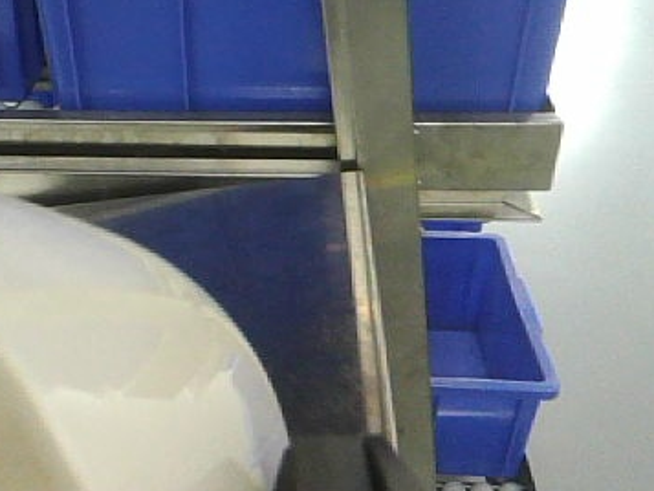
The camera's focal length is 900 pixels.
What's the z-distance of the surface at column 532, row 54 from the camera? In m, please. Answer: 0.76
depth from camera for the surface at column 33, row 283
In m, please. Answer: 0.09
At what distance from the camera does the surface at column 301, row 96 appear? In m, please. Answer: 0.78
